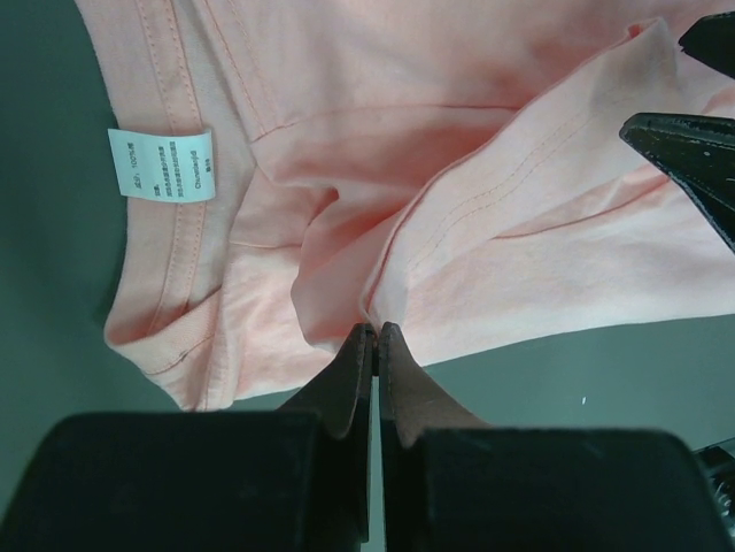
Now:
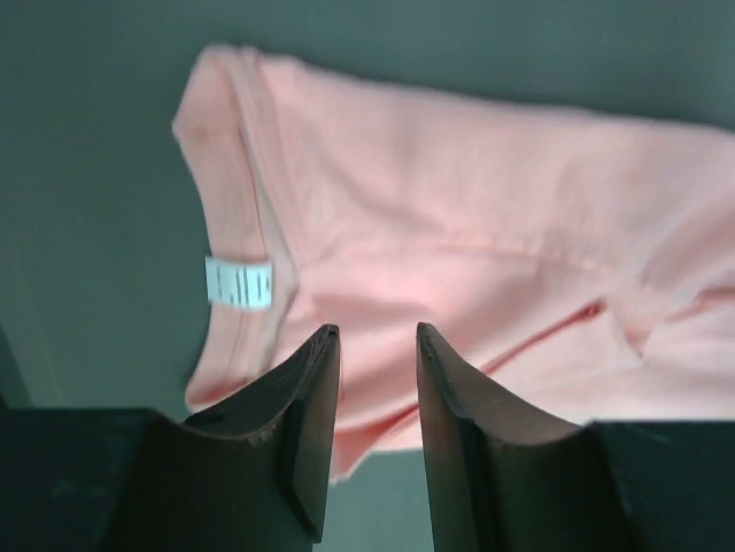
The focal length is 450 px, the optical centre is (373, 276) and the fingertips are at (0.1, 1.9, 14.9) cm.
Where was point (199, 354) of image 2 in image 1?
[117, 274]
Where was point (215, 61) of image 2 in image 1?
out of view
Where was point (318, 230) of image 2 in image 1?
[280, 79]
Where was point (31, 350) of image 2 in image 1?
out of view
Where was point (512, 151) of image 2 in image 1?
out of view
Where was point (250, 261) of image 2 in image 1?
[179, 132]
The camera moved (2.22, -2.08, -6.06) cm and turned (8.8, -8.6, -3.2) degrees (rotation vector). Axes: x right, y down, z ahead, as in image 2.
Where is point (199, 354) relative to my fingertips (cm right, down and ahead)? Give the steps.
Match in image 1: (117, 274)
Lens distortion: small
Corrected for the turn = (117, 274) rotated by (-8.8, 8.6, 3.2) degrees = (197, 330)
Shift in y = 330 − 354 = -24 px
Pixels from centre = 330 − 276 = 54 px
Depth = (focal length × move down − pixels from centre × move ahead) ÷ shift = (450 × (-2.08) − 54 × (-6.06)) ÷ (-24) = (-936 − (-327.24)) ÷ (-24) = -608.76 ÷ (-24) = 25.4 cm
Right of the camera = (x − centre x) × depth ÷ focal length = (199 − 373) × 25.4 ÷ 450 = -9.8 cm
Down from the camera = (y − centre y) × depth ÷ focal length = (354 − 276) × 25.4 ÷ 450 = 4.4 cm
From the fingertips = (right, down, depth) − fingertips = (-9.8, 4.4, 25.4) − (0.1, 1.9, 14.9) = (-9.9, 2.5, 10.5) cm
Between the fingers? no
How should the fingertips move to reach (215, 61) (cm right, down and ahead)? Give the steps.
Match in image 1: out of view, so can't triangulate
Estimated depth ≈ 18.7 cm
Right of the camera = (x − centre x) × depth ÷ focal length = (215 − 373) × 18.7 ÷ 450 = -6.6 cm
Down from the camera = (y − centre y) × depth ÷ focal length = (61 − 276) × 18.7 ÷ 450 = -8.9 cm
From the fingertips = (right, down, depth) − fingertips = (-6.6, -8.9, 18.7) − (0.1, 1.9, 14.9) = (-6.7, -10.8, 3.8) cm
Between the fingers? no
